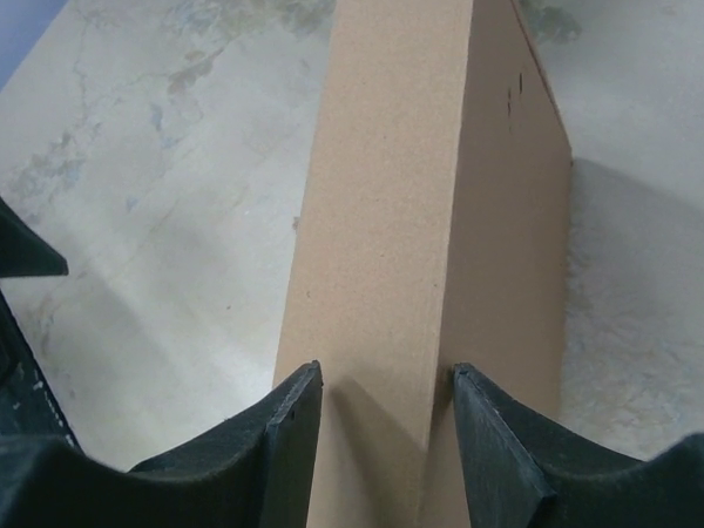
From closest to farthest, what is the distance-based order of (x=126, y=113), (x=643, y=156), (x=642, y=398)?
(x=642, y=398)
(x=643, y=156)
(x=126, y=113)

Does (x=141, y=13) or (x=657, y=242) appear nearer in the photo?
(x=657, y=242)

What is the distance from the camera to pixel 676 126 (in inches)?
11.94

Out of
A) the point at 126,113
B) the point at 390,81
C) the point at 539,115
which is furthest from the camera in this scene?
the point at 126,113

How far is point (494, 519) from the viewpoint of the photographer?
88mm

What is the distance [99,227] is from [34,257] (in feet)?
0.564

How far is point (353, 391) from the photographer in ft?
0.484

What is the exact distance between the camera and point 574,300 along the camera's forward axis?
1.002 feet

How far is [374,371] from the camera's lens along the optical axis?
5.77 inches

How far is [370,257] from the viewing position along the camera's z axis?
0.154 metres

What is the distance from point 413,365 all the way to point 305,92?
365 millimetres

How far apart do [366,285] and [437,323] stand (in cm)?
2.5

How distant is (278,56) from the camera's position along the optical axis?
1.578 feet

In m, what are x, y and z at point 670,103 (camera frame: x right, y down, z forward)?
(0.203, -0.102, 0.308)

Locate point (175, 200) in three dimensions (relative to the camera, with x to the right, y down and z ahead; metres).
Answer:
(-0.165, -0.060, 0.494)

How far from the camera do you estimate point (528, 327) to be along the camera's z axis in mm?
225

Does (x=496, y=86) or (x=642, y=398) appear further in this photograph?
(x=642, y=398)

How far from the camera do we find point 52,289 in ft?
1.793

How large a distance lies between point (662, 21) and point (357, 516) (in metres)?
0.361

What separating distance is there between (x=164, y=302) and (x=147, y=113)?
21.3cm

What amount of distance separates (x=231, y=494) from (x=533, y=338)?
193 millimetres

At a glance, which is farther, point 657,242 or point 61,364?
point 61,364

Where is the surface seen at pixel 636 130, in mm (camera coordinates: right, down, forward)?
(184, -86, 314)
